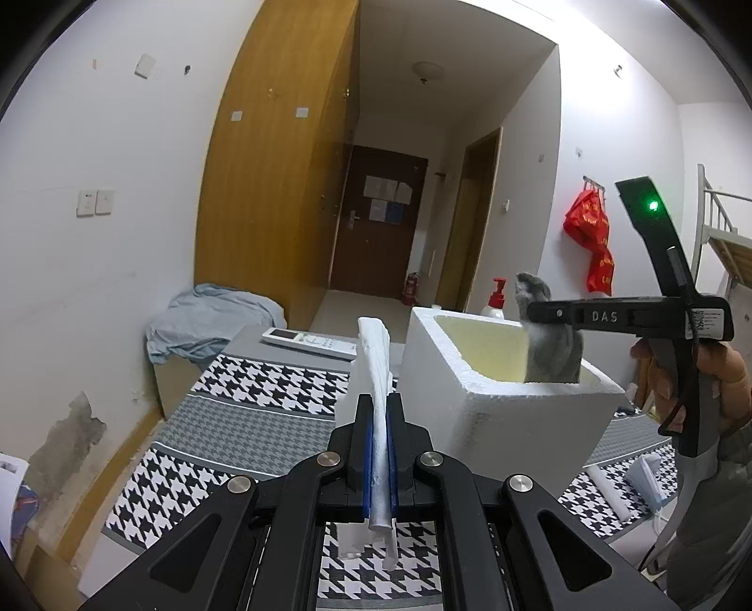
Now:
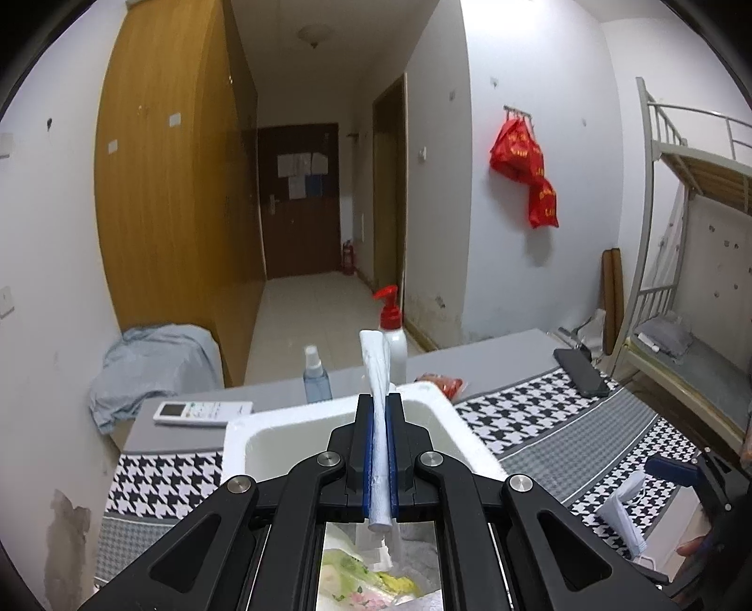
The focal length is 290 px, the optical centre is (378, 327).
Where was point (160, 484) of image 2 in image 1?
[266, 382]
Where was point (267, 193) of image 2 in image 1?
[349, 208]
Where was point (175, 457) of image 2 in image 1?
[283, 367]
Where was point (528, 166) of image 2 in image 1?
[595, 234]
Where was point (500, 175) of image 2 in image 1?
[570, 238]
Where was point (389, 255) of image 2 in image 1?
[452, 294]
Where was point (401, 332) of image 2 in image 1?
[502, 312]
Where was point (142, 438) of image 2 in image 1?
[246, 349]
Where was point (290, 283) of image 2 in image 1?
[351, 298]
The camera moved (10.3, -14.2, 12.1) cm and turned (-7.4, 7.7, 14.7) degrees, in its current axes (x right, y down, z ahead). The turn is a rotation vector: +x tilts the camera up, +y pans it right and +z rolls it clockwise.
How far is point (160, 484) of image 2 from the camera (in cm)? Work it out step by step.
In image 1: (266, 382)
Lens distortion: too large to triangulate
Estimated depth ≈ 27.3 cm
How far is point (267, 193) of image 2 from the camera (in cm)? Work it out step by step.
In image 1: (349, 208)
Lens distortion: too large to triangulate
Estimated depth ≈ 321.3 cm
